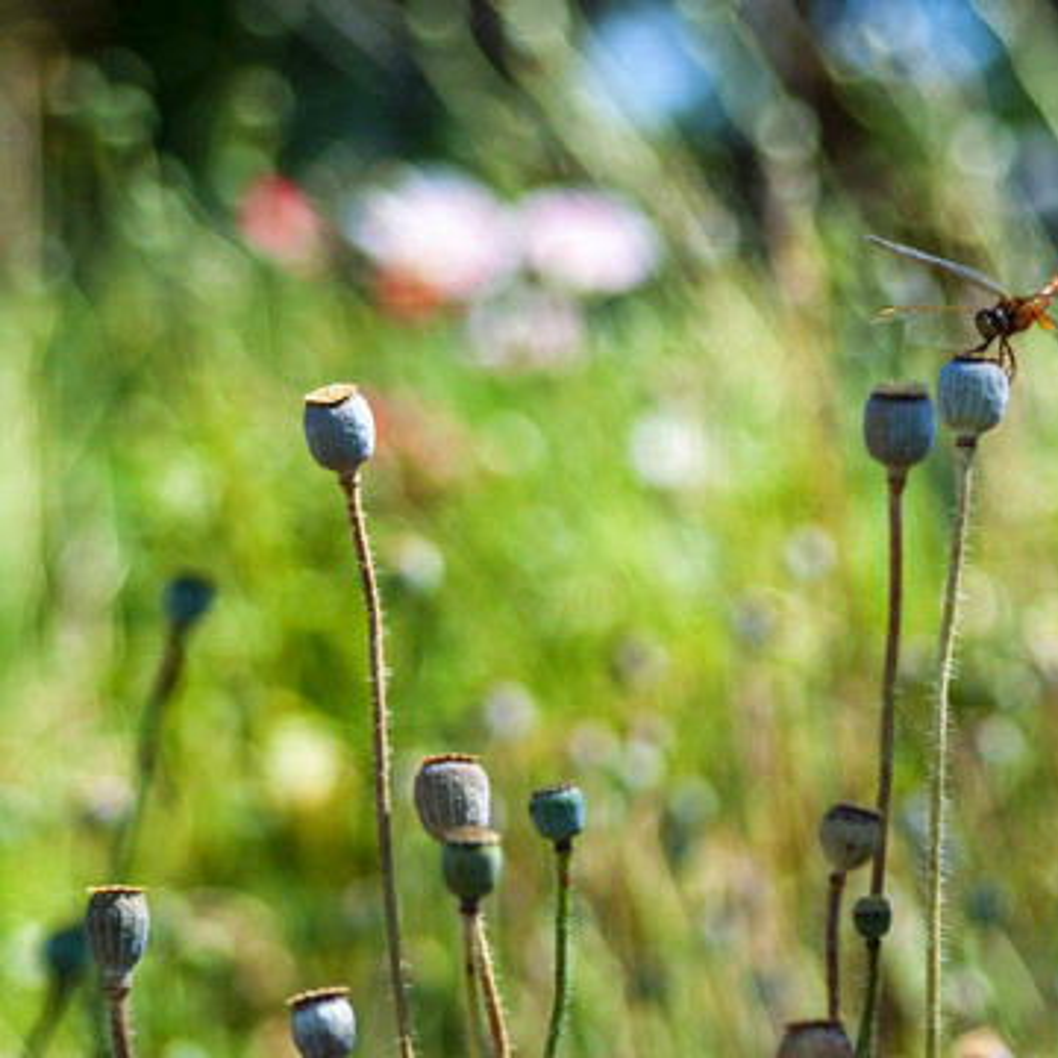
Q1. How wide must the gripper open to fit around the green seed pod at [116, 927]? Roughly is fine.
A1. 0.01 metres.

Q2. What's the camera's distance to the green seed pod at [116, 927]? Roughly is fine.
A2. 0.47 metres.

